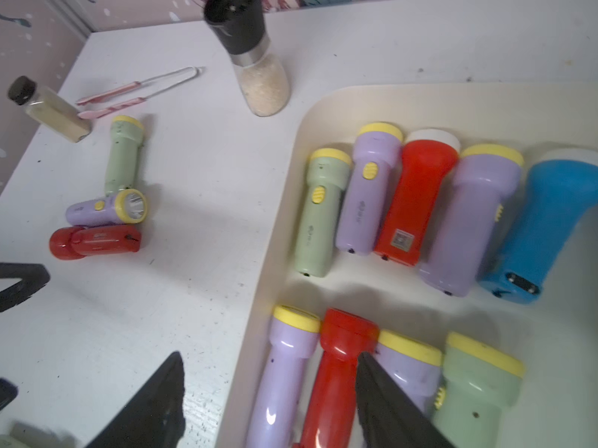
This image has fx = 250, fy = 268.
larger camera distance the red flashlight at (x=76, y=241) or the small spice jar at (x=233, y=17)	the red flashlight
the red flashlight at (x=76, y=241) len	12 centimetres
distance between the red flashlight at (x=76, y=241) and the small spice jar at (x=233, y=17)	32 centimetres
